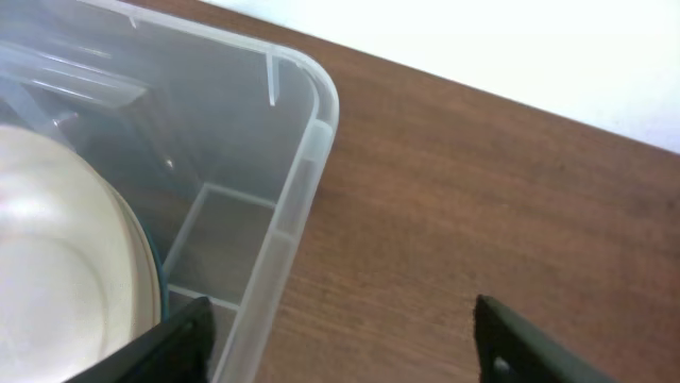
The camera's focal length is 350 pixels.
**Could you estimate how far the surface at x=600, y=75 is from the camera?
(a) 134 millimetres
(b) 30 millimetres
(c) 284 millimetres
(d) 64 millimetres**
(c) 284 millimetres

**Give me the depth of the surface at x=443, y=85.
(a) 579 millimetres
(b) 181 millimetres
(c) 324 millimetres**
(c) 324 millimetres

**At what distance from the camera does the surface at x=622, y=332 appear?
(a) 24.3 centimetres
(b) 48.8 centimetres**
(a) 24.3 centimetres

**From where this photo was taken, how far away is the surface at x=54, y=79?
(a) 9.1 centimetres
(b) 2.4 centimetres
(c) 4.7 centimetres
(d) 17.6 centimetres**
(d) 17.6 centimetres

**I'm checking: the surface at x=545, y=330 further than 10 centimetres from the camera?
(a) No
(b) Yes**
(b) Yes

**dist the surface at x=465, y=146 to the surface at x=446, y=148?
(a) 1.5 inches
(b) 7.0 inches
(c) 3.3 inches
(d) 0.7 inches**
(d) 0.7 inches

